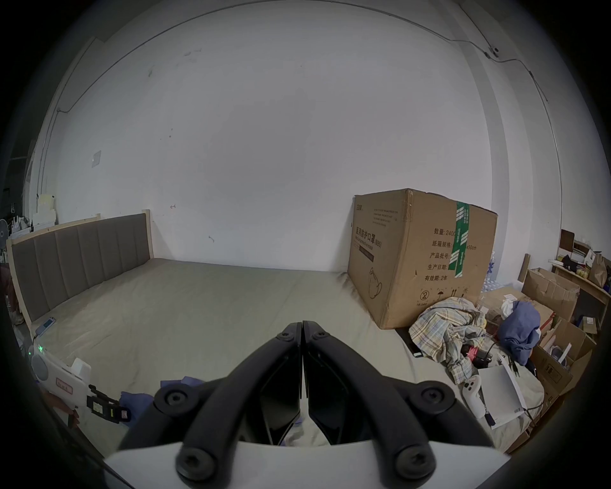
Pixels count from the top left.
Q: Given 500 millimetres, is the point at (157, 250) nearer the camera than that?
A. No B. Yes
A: A
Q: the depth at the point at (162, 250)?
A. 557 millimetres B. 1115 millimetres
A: B
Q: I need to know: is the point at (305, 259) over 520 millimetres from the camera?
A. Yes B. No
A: A
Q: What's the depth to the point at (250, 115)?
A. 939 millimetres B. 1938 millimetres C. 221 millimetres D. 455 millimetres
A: A
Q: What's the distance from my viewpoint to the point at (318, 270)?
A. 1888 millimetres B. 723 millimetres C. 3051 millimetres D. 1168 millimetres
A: D
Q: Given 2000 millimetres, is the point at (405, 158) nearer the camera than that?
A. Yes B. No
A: A
